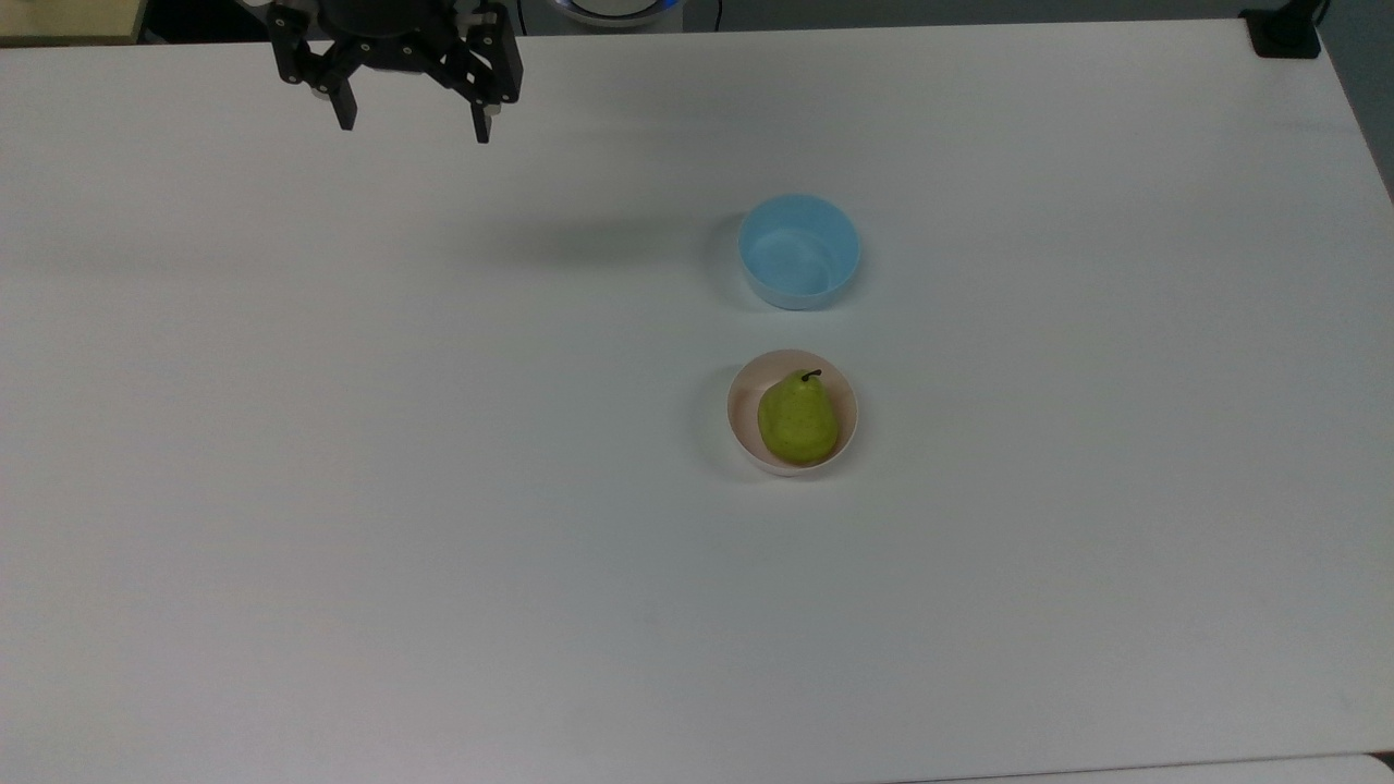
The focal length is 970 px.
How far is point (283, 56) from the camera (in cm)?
61.1
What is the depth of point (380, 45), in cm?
59.9
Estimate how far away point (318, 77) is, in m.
0.626
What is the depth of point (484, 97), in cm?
63.3
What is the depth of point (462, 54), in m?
0.625
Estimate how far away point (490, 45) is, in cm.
59.3
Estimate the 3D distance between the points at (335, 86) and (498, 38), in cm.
12.7
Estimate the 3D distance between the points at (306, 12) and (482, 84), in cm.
11.1
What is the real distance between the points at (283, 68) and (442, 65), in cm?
10.6
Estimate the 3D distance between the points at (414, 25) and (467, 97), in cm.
7.5
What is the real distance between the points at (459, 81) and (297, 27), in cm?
9.9
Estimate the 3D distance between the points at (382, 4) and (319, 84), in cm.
11.4
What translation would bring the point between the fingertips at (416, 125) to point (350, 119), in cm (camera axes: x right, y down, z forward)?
-4.4, -0.2, -0.8
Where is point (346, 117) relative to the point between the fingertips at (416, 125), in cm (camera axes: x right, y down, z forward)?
-4.3, -0.2, -1.5
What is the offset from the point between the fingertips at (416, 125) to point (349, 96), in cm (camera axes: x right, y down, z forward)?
-4.2, -1.6, -1.5
